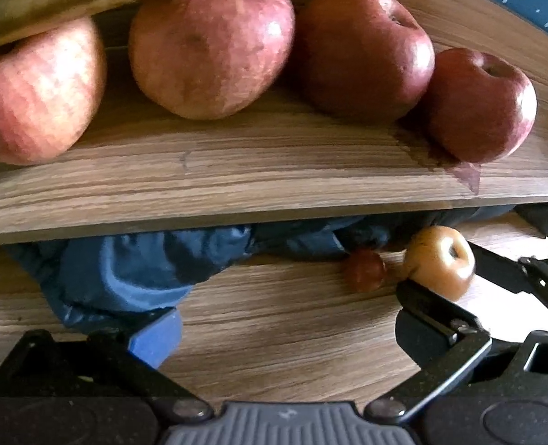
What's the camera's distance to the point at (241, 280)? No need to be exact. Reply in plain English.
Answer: Along the camera's viewing axis, the point at (241, 280) is 7 in out.
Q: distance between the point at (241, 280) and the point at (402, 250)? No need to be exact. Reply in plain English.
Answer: The straight-line distance between the point at (241, 280) and the point at (402, 250) is 4 in.
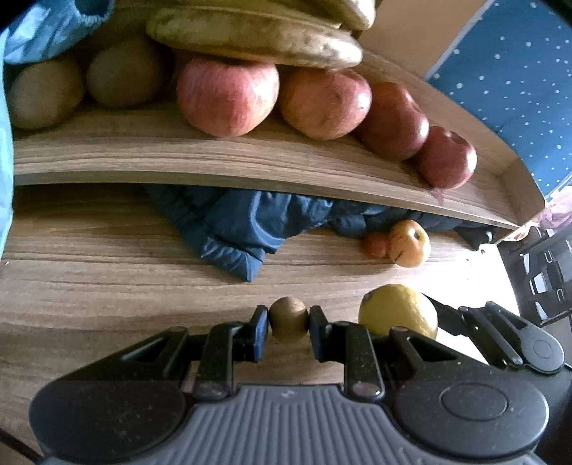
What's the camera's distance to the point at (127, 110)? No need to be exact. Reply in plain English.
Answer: Along the camera's viewing axis, the point at (127, 110) is 5 in out.
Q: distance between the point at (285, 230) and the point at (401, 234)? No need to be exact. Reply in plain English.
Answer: The straight-line distance between the point at (285, 230) and the point at (401, 234) is 5 in.
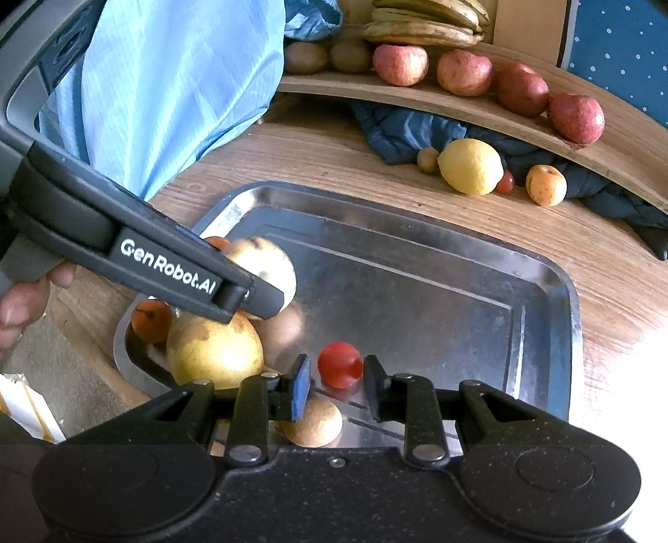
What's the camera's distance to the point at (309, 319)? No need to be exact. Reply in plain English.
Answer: Along the camera's viewing axis, the point at (309, 319) is 8 in out.
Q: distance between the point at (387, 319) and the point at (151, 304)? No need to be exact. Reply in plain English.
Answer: The straight-line distance between the point at (387, 319) and the point at (151, 304) is 6 in.
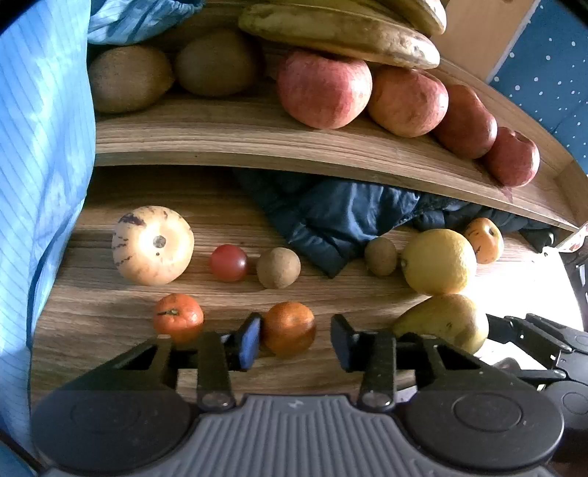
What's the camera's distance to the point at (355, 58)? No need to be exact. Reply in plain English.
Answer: Along the camera's viewing axis, the point at (355, 58) is 5 in out.
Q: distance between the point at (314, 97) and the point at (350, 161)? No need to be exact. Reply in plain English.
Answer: The straight-line distance between the point at (314, 97) and the point at (350, 161) is 2 in.
